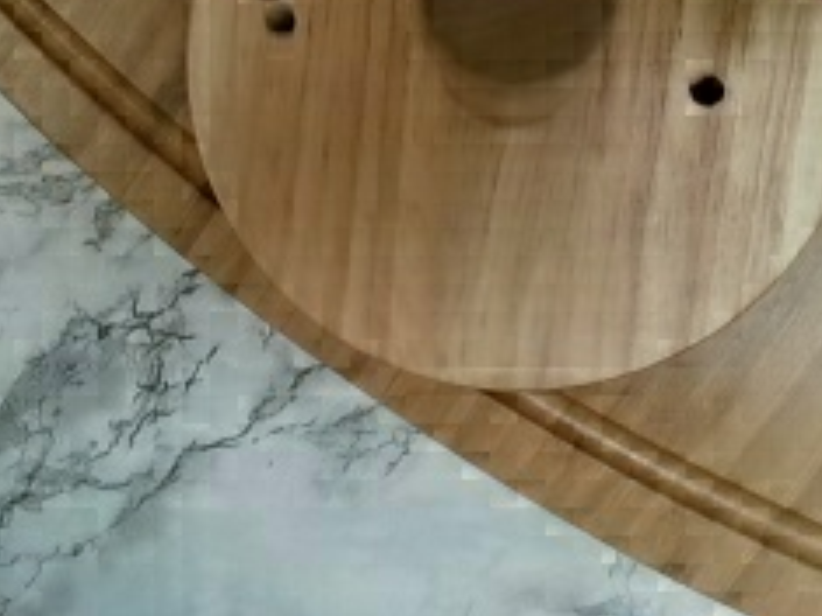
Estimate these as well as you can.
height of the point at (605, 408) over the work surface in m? Its height is 0.015 meters.
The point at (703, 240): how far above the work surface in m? It's 0.051 meters up.
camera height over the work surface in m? It's 0.270 meters up.
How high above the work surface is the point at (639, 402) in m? Its height is 0.015 meters.
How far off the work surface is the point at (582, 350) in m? It's 0.048 meters up.
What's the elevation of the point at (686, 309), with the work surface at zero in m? Its height is 0.049 meters.
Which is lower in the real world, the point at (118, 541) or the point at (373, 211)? The point at (118, 541) is lower.
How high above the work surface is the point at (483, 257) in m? It's 0.052 meters up.
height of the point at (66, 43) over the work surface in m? Its height is 0.017 meters.
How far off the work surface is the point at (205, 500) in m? It's 0.000 meters up.
